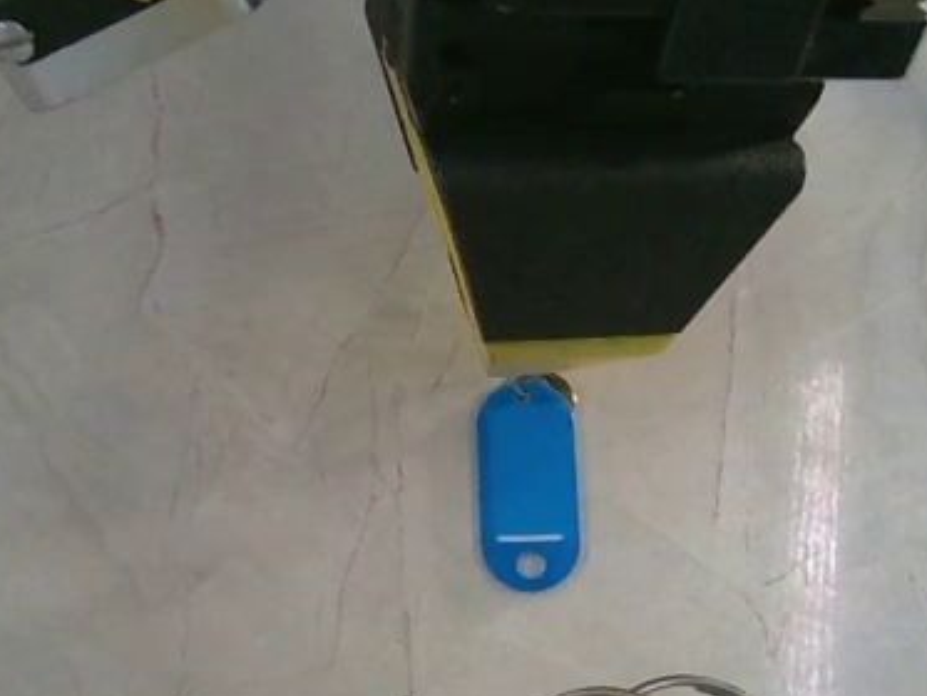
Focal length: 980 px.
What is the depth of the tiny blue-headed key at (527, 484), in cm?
21.6
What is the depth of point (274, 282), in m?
0.24
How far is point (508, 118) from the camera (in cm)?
13.9
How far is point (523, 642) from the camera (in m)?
0.21
